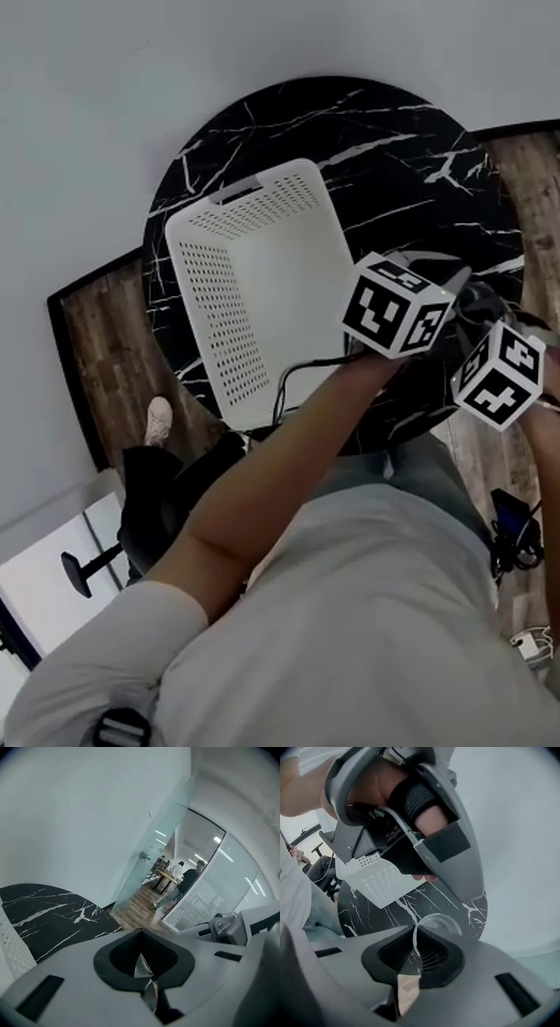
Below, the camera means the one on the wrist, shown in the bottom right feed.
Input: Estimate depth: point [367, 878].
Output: 14.4 cm.
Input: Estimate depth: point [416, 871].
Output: 11.2 cm.
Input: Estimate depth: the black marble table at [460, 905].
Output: 33.3 cm.
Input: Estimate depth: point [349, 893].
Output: 30.6 cm.
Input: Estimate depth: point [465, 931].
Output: 27.4 cm.
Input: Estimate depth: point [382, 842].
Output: 8.2 cm.
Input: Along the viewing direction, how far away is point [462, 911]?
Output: 31.8 cm.
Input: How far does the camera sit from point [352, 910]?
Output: 27.1 cm.
